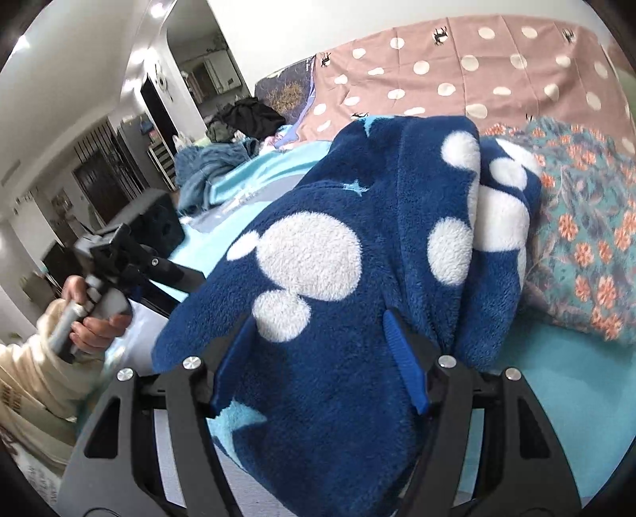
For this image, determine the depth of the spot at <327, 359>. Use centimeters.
Approx. 10.6 centimeters
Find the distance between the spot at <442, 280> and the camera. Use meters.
Approx. 0.105 meters
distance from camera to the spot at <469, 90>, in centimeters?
Approx. 56.5 centimeters
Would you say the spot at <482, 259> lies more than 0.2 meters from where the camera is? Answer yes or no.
No
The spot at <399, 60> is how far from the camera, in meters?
Approx. 0.737 meters
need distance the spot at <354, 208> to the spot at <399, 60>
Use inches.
Approx. 40.1 inches
